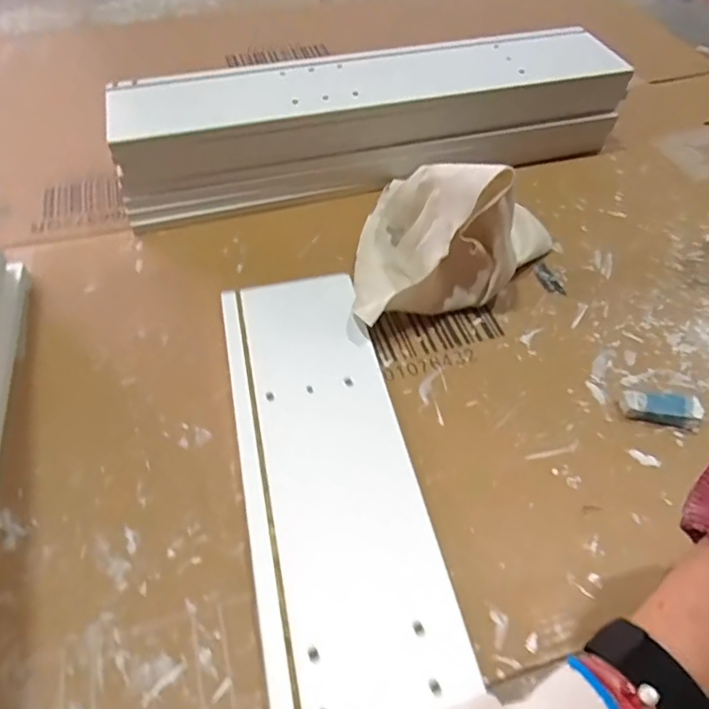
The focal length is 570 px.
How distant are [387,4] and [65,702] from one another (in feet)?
3.50

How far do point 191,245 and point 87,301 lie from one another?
116mm

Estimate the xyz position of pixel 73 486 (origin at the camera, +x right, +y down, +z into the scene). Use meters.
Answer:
(-0.204, 0.096, 0.413)

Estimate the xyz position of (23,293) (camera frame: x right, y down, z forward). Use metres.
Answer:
(-0.309, -0.057, 0.533)

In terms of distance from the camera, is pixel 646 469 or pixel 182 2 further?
pixel 182 2

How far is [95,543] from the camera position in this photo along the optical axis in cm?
38.8

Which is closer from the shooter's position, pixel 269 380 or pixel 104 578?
pixel 104 578

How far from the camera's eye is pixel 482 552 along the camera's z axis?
38.4 centimetres

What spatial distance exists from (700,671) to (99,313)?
1.640 feet

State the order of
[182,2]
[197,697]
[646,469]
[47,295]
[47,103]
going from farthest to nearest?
[182,2] → [47,103] → [47,295] → [646,469] → [197,697]

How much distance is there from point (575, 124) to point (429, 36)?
0.50m

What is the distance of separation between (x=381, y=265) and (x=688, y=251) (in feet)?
1.04

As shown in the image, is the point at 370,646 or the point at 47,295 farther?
the point at 47,295

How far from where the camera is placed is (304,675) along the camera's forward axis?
0.33m

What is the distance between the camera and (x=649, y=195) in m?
0.64

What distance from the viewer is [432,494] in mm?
412

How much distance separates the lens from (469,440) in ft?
1.45

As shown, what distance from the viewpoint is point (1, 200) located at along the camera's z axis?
623 mm

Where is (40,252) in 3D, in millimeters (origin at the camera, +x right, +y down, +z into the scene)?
(-315, -102, 571)

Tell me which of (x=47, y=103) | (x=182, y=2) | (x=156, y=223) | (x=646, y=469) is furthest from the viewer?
(x=182, y=2)

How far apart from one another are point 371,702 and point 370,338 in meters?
0.27

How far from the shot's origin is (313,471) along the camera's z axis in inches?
16.04

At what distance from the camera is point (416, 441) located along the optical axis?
0.44 meters
